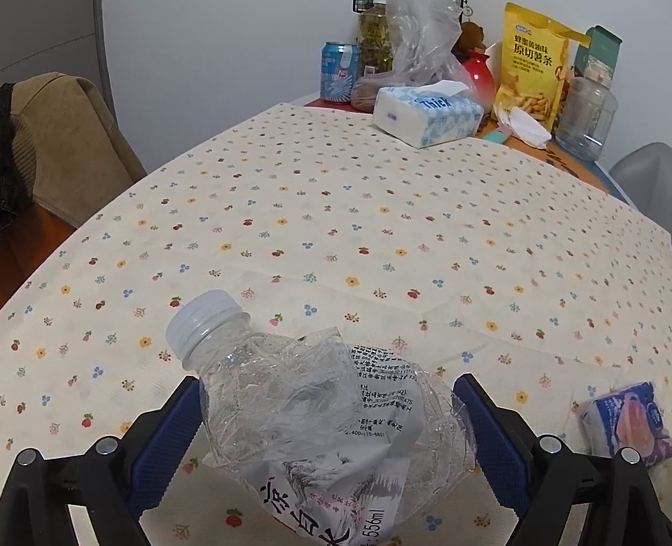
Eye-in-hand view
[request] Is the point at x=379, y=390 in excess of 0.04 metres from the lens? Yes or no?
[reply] yes
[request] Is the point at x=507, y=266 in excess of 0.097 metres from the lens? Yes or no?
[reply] yes
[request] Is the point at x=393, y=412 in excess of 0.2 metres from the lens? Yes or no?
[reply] no
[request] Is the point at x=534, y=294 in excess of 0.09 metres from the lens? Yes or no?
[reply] yes
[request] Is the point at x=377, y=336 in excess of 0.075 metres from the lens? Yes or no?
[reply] yes
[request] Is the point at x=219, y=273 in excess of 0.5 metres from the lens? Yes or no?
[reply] no
